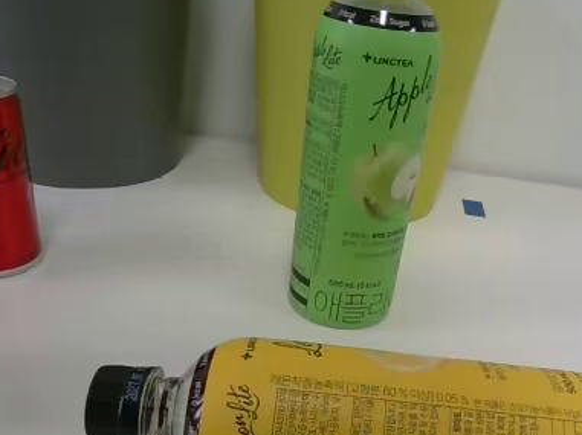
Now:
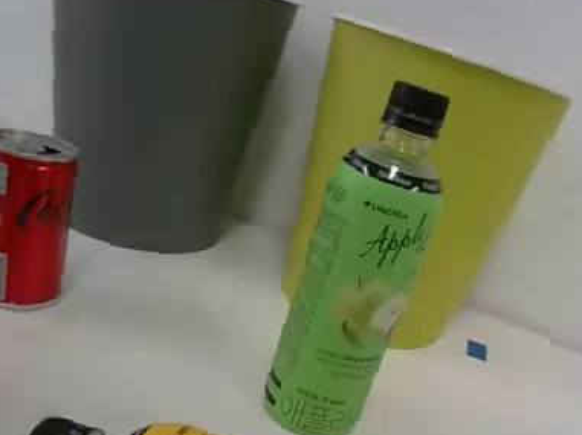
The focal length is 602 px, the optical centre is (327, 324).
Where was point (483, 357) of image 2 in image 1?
[482, 214]
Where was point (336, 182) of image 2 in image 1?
[326, 42]
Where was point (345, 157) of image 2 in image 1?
[327, 12]
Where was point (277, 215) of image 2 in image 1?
[230, 120]
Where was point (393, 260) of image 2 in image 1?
[405, 116]
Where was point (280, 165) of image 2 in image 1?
[220, 63]
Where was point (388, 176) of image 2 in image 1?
[380, 21]
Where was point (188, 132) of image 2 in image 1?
[120, 40]
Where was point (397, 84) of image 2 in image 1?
out of view
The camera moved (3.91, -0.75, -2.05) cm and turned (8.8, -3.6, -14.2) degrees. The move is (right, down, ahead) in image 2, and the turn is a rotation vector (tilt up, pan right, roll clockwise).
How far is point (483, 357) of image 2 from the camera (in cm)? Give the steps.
Match in image 1: (482, 214)
Lens distortion: small
With the camera's turn undone = (482, 214) rotated by (-8.8, 3.6, 14.2) degrees = (532, 352)
Parallax in x = 532 - 483 = 49 px
Pixels from centre = 532 - 327 = 205 px
Depth = (focal length * move right - pixels from centre * move ahead) / parallax = (602 * 3.91 - 205 * (-2.05)) / 49 = (2353.82 - (-420.25)) / 49 = 2774.07 / 49 = 56.6 cm
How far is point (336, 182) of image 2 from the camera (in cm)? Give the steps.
Match in image 1: (326, 42)
Lens distortion: small
With the camera's turn undone = (326, 42) rotated by (-8.8, 3.6, 14.2) degrees = (417, 158)
Parallax in x = 417 - 336 = 81 px
Pixels from centre = 417 - 327 = 90 px
Depth = (focal length * move right - pixels from centre * move ahead) / parallax = (602 * 3.91 - 90 * (-2.05)) / 81 = (2353.82 - (-184.5)) / 81 = 2538.32 / 81 = 31.3 cm
